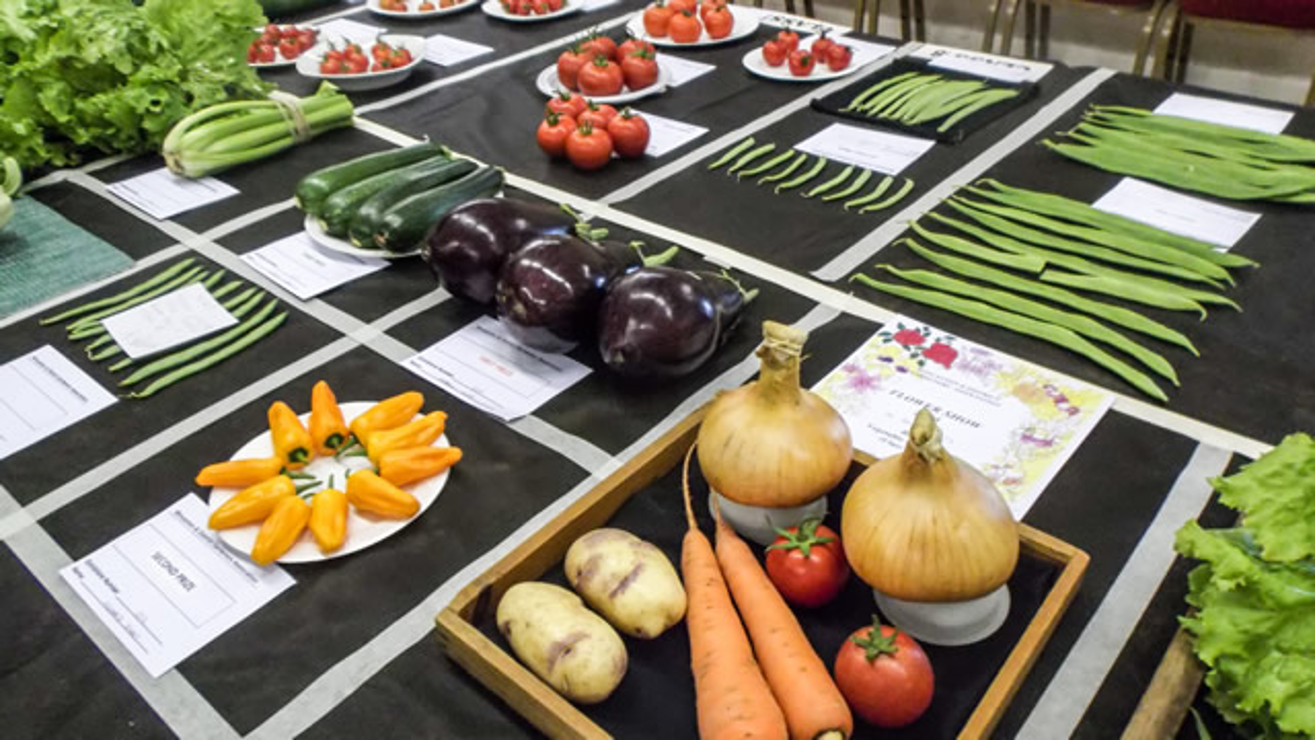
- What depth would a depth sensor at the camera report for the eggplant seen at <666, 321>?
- about 37.5 inches
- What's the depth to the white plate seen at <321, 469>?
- about 36.0 inches
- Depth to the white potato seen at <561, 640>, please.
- about 28.4 inches
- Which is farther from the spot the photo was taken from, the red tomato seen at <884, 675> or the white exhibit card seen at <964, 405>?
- the white exhibit card
